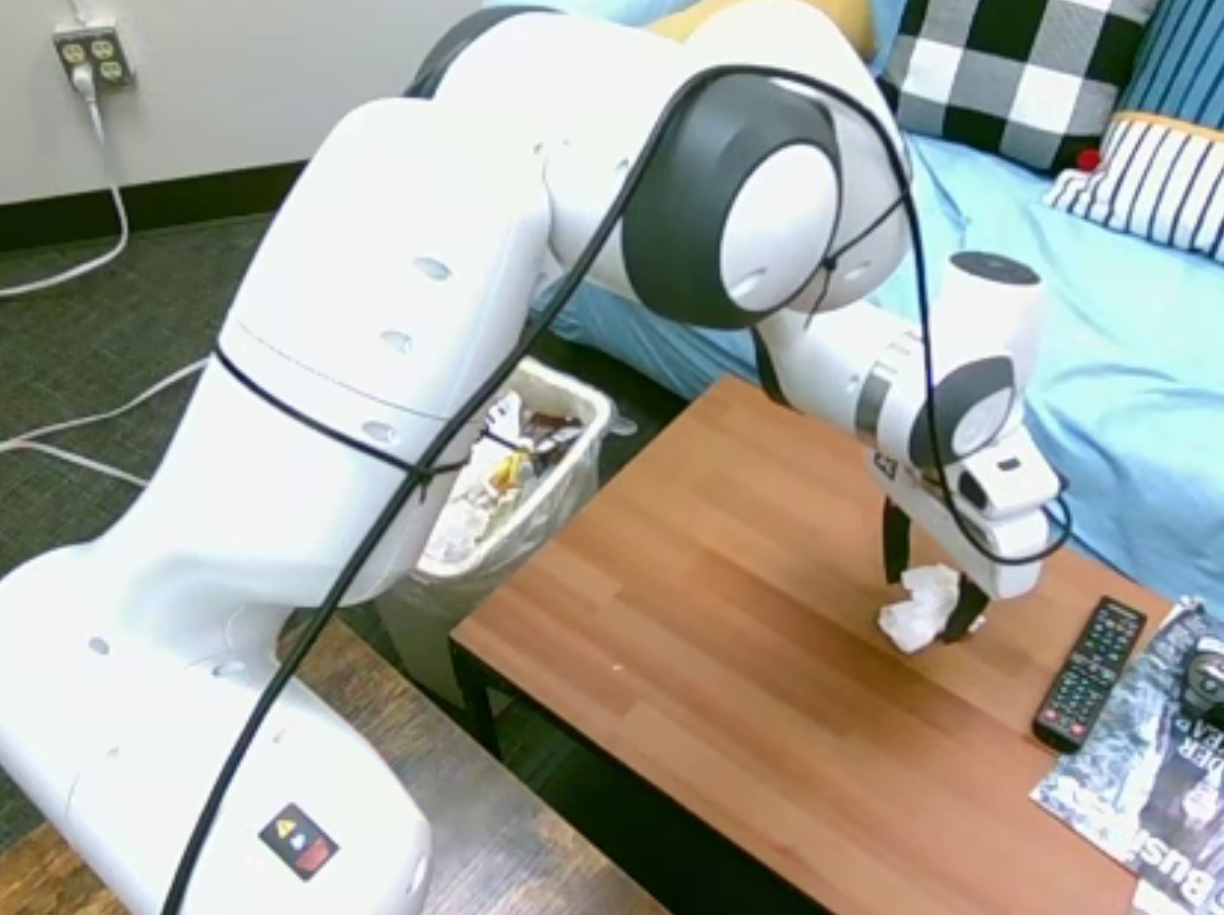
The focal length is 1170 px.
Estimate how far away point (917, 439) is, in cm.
80.5
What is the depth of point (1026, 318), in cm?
84.4
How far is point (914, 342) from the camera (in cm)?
81.8
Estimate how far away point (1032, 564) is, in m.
0.91
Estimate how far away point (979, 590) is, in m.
0.96
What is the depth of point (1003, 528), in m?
0.89
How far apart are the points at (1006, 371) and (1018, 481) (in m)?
0.11
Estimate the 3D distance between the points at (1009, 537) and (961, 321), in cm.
18.0
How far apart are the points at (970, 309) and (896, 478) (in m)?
0.23
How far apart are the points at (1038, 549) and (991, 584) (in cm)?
4.6
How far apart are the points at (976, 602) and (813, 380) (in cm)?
27.0
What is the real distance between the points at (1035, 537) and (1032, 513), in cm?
1.8
